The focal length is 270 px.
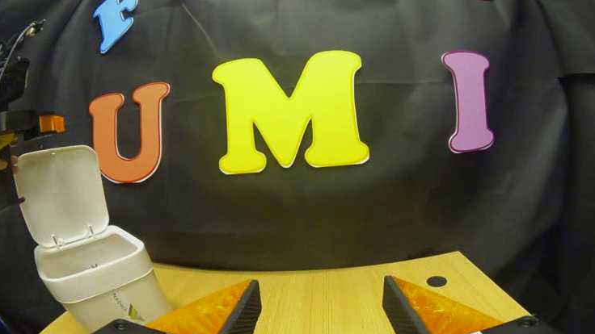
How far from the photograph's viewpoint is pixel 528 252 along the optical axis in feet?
2.023

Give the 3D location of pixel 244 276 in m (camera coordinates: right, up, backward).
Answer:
(-0.160, -0.356, -0.676)

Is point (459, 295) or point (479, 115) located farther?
point (479, 115)

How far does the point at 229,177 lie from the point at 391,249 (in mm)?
493

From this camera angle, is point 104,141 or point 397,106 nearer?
point 397,106

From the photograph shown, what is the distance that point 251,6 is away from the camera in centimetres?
59.0

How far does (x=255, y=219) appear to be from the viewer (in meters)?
0.648

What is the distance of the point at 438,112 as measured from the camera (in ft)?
1.854

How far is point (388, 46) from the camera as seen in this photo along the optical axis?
0.565 m

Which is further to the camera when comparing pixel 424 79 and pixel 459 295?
pixel 424 79

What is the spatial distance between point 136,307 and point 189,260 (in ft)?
1.349

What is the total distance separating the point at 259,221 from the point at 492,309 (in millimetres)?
629

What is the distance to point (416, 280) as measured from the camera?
1.854ft

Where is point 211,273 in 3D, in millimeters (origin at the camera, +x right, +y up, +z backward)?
(-266, -360, -684)

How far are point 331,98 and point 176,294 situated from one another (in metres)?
0.708

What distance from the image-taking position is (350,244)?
65.5 cm

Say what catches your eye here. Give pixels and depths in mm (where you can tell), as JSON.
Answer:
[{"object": "black cloth wall", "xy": [533, 193], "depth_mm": 577}, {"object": "white garbage bin", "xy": [108, 282]}]

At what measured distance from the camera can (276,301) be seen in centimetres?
55.4
